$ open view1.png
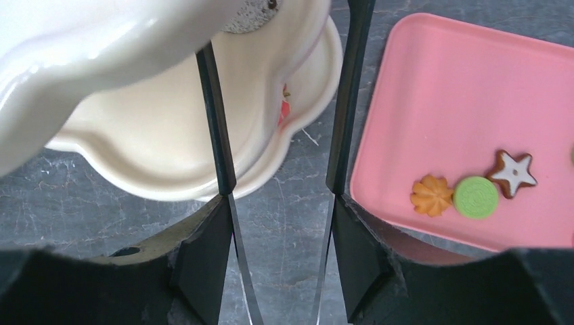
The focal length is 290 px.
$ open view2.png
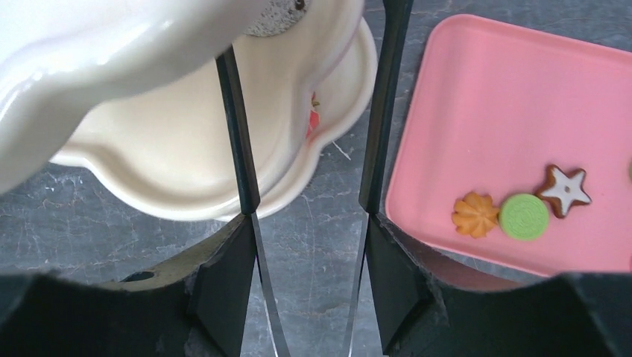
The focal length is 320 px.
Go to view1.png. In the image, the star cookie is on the right.
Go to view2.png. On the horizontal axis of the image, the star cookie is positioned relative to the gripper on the right.
